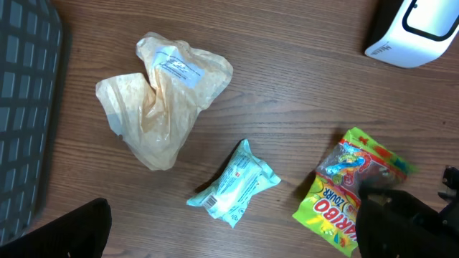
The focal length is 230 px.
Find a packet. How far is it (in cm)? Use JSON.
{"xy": [249, 176], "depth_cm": 34.2}
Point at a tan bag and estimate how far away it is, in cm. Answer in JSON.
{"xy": [152, 114], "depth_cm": 30.6}
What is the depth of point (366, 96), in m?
0.384
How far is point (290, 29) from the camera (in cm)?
36.9
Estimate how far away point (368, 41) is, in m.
0.373
